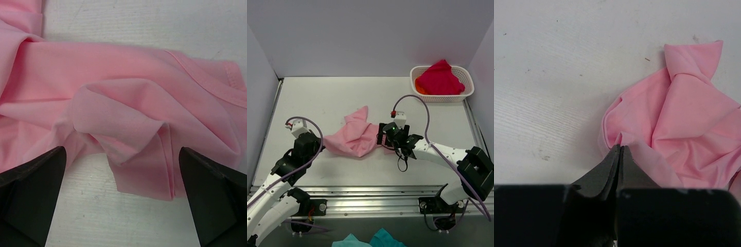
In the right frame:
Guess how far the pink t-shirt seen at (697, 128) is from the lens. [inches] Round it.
It's roughly 12 in from the lens.
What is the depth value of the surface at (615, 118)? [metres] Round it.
About 0.29 m from the camera.
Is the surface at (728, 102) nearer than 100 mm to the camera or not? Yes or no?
no
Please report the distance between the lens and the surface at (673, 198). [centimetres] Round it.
The depth is 3 cm.
